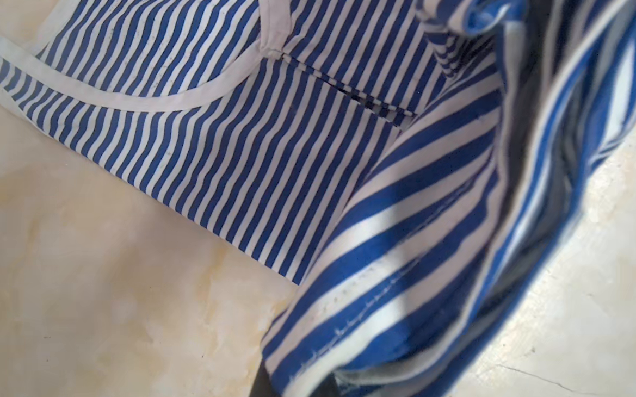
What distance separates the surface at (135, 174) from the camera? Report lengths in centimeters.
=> 23.1 centimeters
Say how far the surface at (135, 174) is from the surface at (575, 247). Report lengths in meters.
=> 0.265 meters
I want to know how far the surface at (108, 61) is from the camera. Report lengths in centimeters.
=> 23.0 centimeters
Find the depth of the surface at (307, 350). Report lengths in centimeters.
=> 8.1 centimeters
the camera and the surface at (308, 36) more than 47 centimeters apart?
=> Nope
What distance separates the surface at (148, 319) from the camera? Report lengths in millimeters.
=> 235 millimeters
